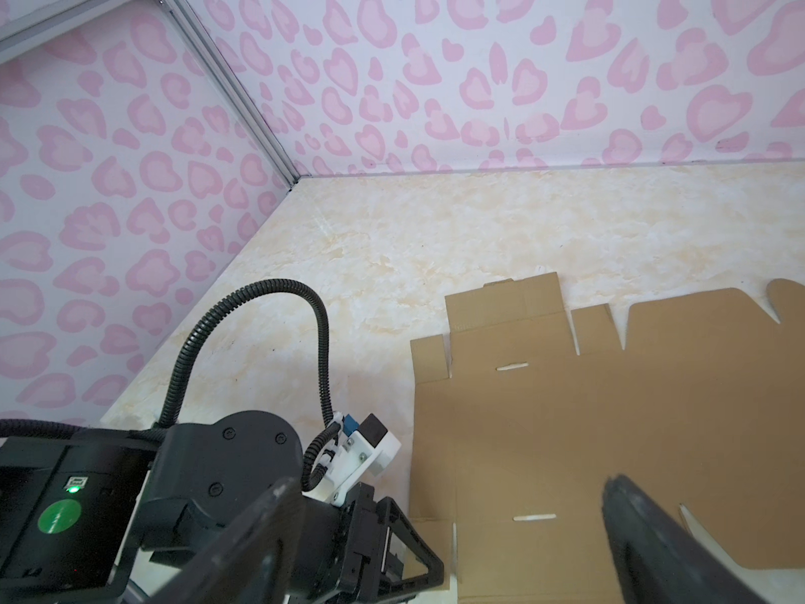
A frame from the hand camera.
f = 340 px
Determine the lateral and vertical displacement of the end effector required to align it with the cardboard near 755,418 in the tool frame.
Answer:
Right 28.3 centimeters / down 13.9 centimeters
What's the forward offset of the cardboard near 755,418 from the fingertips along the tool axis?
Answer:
16.7 centimeters
